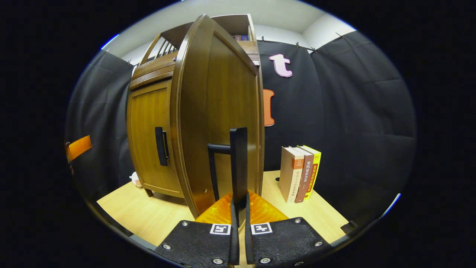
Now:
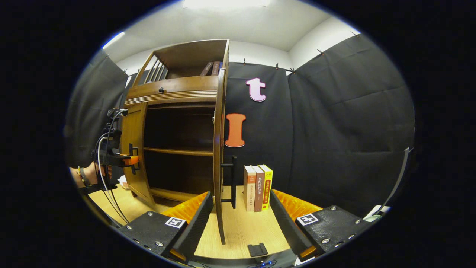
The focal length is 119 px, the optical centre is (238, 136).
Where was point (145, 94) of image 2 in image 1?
[156, 68]
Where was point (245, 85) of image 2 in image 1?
[269, 61]
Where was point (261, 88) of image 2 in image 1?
[286, 63]
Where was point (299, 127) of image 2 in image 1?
[329, 106]
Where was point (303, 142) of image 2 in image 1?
[335, 123]
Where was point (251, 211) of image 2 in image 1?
[291, 202]
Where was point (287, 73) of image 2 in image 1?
[309, 51]
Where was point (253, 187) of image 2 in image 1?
[299, 174]
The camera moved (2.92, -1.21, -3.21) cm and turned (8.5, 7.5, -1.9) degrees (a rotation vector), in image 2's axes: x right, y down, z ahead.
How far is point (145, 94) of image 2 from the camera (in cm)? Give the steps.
Same point in image 1: (156, 68)
Lens distortion: too large to triangulate
Depth ≈ 12.7 cm
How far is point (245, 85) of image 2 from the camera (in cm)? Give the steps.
Same point in image 1: (269, 61)
Lens distortion: too large to triangulate
Depth ≈ 29.4 cm
